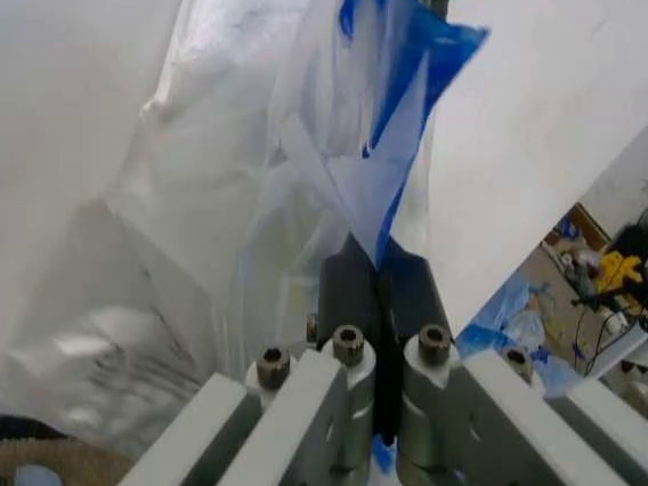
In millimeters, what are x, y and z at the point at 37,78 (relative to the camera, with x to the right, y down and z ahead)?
(-209, -90, 275)

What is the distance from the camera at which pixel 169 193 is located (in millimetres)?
301

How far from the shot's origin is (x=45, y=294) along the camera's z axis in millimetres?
377

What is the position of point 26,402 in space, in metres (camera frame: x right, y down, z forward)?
(-0.353, 0.142, 0.449)

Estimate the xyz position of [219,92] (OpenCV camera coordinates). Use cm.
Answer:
(-7.4, -8.0, 26.5)

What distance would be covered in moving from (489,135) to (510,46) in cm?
9.0

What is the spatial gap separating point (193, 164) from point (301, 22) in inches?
4.58

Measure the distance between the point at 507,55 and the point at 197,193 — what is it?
346 millimetres

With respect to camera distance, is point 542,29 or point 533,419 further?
point 542,29

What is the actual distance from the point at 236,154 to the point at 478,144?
321 millimetres

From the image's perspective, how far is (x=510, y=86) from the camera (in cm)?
43.2

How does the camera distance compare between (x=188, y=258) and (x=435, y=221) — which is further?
(x=435, y=221)

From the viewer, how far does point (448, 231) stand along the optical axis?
0.549 m

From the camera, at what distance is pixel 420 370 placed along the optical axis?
0.082 metres

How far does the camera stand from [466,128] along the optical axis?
445 millimetres

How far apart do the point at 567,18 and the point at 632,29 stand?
4.78 inches

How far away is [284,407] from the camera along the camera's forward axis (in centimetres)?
6.9

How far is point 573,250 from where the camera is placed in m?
3.744

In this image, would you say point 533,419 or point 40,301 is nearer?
point 533,419

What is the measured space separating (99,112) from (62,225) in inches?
3.86

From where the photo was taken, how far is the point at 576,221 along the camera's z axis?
3.878 meters

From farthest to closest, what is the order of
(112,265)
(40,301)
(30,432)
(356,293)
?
(30,432)
(40,301)
(112,265)
(356,293)

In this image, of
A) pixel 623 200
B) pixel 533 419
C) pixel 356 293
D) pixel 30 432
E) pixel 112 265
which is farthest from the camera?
pixel 623 200
